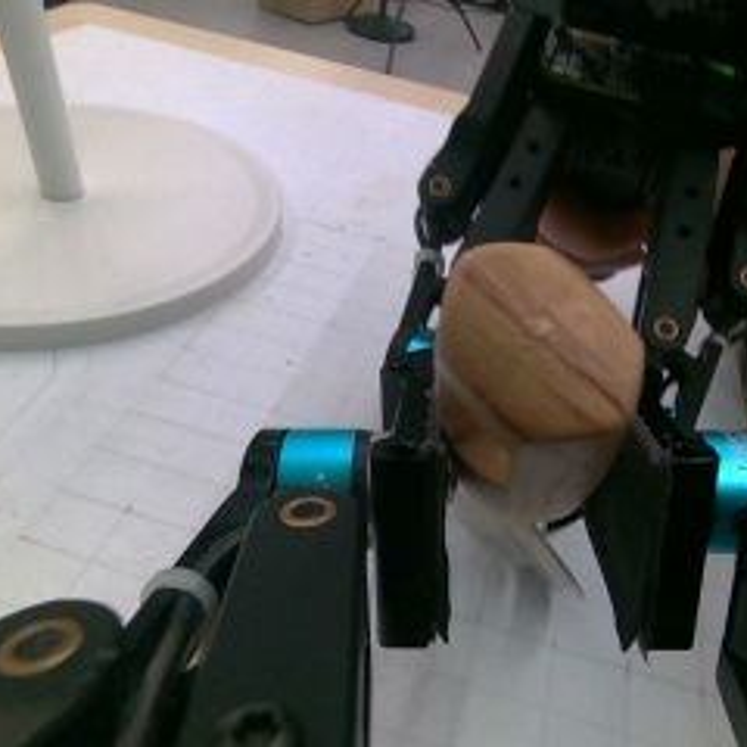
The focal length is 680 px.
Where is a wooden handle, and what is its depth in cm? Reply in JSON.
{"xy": [536, 347], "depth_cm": 8.0}
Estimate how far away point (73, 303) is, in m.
0.271
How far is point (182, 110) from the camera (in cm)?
43.8
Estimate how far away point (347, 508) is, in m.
0.071
